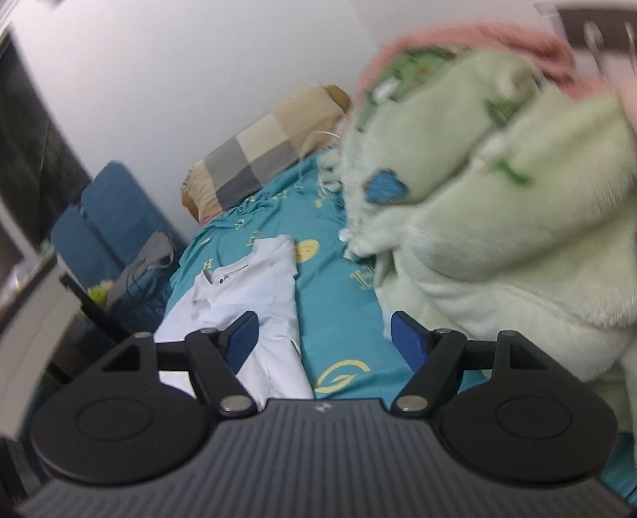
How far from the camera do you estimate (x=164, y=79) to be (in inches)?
42.18

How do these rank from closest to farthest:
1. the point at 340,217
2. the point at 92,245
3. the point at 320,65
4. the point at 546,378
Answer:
the point at 546,378
the point at 340,217
the point at 320,65
the point at 92,245

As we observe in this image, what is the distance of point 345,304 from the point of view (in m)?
0.437

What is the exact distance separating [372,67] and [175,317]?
0.666m

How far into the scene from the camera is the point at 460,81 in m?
0.244

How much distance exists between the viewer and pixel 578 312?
11.1 centimetres

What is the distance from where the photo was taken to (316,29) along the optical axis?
1.055m

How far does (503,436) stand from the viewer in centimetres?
4.4

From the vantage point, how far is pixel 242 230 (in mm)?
862

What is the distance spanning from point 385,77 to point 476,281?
0.353 meters

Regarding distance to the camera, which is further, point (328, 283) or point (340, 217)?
point (340, 217)

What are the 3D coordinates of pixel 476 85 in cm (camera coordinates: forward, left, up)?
(22.8, -15.3, 16.7)

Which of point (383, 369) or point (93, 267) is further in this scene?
point (93, 267)

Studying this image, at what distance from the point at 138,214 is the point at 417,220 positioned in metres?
1.546

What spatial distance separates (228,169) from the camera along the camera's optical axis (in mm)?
1089

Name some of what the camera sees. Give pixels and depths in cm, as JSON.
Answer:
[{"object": "fluffy green blanket", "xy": [501, 220], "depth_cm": 13.6}]

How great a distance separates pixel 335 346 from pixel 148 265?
3.506 feet

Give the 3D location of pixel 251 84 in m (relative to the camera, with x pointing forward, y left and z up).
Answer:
(1.152, 0.300, 0.766)
